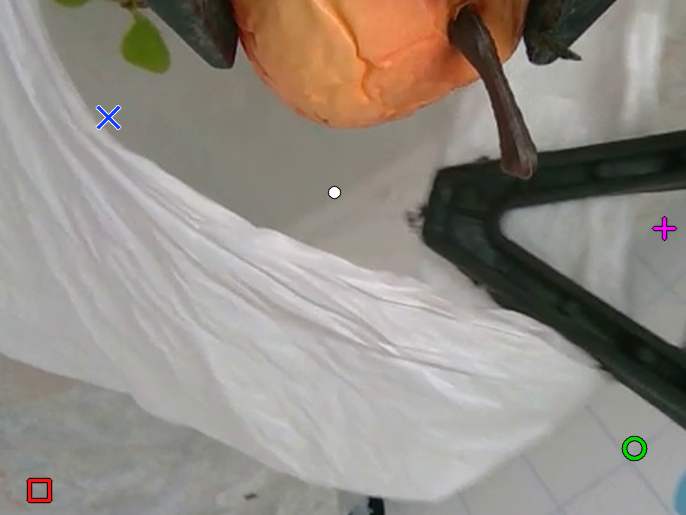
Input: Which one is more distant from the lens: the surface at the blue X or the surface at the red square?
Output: the surface at the red square
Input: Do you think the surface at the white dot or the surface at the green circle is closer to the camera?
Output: the surface at the white dot
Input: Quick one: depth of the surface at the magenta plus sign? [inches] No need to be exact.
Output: approx. 25 in
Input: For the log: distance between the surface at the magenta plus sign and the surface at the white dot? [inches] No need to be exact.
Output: approx. 15 in
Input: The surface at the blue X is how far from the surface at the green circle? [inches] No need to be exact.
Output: approx. 20 in
